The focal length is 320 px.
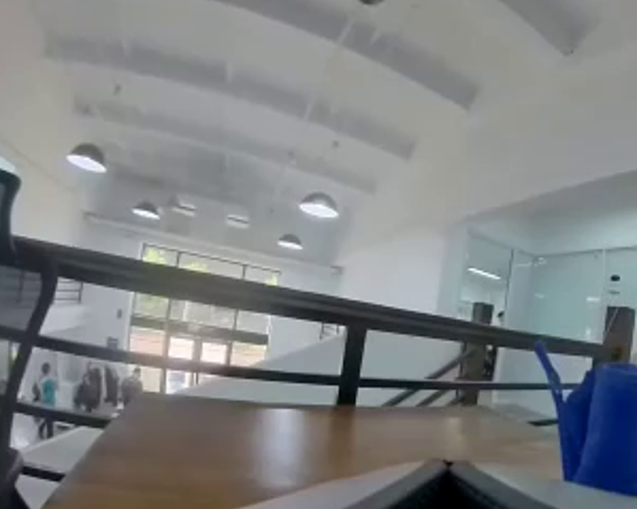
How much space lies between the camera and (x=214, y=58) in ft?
13.025

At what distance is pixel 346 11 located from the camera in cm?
299.4

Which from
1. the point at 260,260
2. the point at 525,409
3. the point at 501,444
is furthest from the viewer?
the point at 260,260

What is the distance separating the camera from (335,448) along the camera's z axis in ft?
1.755

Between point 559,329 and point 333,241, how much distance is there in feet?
15.786

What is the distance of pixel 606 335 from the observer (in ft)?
4.294

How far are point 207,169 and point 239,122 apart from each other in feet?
5.560

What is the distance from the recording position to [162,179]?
665.0cm

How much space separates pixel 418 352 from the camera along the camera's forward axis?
2448 mm

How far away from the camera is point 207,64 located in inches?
162.25

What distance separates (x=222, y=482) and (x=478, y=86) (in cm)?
406.6

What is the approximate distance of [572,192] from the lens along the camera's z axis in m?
1.902

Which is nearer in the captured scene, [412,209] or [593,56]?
[593,56]

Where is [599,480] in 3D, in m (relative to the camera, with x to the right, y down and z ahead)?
(0.125, 0.107, 0.088)

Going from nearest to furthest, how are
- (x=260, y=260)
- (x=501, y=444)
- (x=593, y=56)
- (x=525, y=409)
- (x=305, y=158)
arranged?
(x=501, y=444) < (x=593, y=56) < (x=525, y=409) < (x=305, y=158) < (x=260, y=260)

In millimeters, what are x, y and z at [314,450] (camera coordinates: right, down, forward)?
(-26, 341, 520)

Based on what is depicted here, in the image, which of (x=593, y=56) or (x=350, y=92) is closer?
(x=593, y=56)

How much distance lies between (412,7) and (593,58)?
5.428 ft

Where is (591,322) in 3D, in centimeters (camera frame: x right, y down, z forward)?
(323.5, 75.9, 287.7)

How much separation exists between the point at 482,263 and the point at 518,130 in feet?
6.697

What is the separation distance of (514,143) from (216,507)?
322.6cm

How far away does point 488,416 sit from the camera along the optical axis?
791mm

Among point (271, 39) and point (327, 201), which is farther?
point (327, 201)
